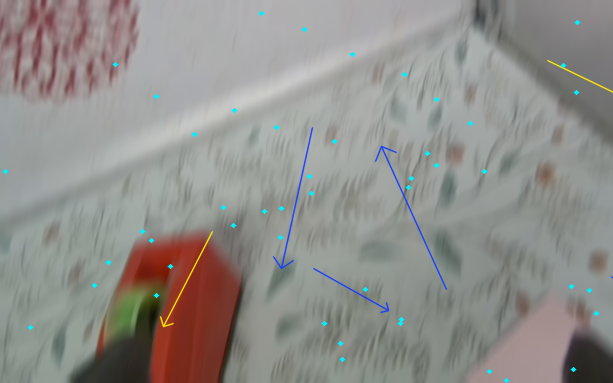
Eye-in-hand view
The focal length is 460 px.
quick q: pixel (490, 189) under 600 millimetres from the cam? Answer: yes
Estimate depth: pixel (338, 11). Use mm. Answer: 515 millimetres
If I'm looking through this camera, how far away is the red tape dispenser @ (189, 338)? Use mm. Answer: 321 millimetres
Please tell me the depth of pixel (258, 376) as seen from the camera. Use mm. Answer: 343 millimetres
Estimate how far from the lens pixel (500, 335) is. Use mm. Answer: 299 millimetres
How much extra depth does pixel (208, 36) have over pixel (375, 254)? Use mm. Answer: 142 millimetres
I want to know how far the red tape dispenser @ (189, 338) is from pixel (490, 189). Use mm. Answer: 237 millimetres
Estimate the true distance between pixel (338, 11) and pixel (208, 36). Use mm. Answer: 149 millimetres
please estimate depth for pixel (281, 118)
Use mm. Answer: 506 millimetres
